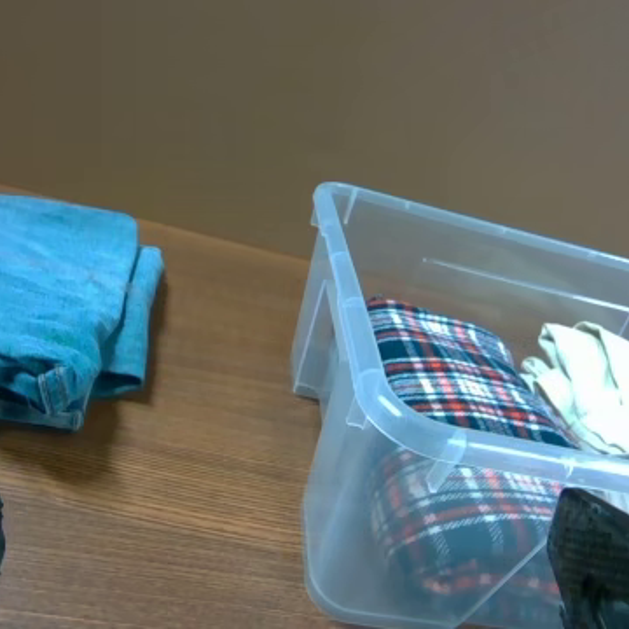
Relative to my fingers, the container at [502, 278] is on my right.
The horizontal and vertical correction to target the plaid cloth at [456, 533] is 7.2cm right and 11.0cm down.
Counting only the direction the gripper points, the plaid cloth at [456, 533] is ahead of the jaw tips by 9.8cm.
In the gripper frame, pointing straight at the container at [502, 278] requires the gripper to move down.
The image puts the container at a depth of 45.6cm.
